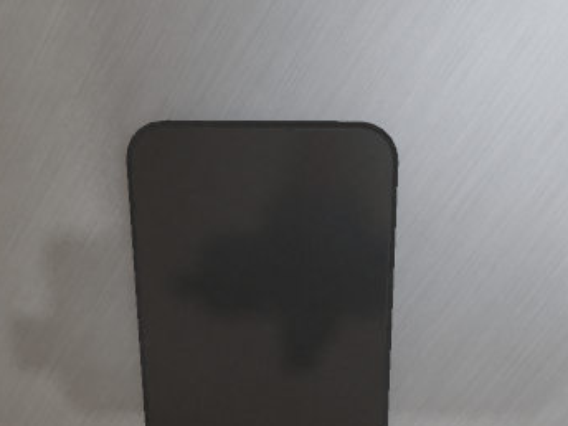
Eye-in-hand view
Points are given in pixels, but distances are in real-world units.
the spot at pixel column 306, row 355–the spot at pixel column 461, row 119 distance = 73 millimeters
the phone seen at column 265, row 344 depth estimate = 175 millimeters
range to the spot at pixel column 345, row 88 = 171 millimeters
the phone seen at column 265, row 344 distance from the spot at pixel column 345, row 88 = 70 millimeters
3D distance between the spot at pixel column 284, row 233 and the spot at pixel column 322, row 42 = 48 millimeters
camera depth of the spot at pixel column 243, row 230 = 170 millimeters
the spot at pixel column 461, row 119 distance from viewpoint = 170 millimeters
